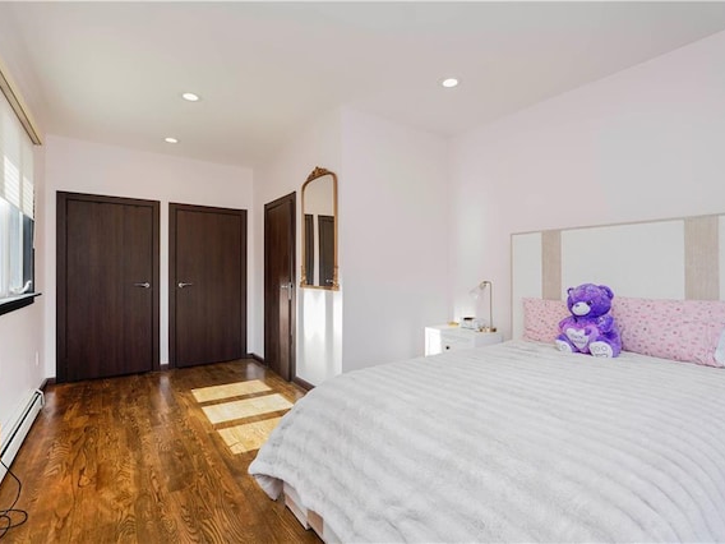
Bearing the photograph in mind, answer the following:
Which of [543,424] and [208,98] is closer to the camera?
[543,424]

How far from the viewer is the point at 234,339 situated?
484 centimetres

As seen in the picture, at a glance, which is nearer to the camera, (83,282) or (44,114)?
(44,114)

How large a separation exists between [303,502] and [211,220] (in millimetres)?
3854

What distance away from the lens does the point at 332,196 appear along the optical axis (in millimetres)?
3182

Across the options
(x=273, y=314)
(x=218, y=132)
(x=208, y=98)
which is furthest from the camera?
(x=273, y=314)

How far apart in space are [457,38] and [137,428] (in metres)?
3.27

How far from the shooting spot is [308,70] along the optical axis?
2533 millimetres

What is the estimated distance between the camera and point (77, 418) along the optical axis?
9.65ft

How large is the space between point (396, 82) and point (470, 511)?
260cm

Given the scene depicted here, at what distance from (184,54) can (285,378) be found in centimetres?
290

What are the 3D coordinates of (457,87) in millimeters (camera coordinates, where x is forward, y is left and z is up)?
(2757, -694, 1339)

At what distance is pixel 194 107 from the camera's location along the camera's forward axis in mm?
3119

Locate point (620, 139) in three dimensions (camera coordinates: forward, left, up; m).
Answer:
(2.50, -1.73, 0.88)

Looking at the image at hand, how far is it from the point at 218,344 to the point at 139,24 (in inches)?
136

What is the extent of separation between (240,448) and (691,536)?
224cm

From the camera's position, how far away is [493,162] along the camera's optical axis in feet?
11.0

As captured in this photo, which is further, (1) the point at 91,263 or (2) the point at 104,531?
(1) the point at 91,263

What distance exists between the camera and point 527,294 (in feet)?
9.71

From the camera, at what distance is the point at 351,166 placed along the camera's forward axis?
3.14m

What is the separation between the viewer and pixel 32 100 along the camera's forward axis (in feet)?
9.81

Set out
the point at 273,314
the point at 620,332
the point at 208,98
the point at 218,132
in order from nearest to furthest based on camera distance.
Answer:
the point at 620,332 → the point at 208,98 → the point at 218,132 → the point at 273,314

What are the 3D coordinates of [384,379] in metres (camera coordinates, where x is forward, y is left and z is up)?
(1.69, -0.10, -0.48)
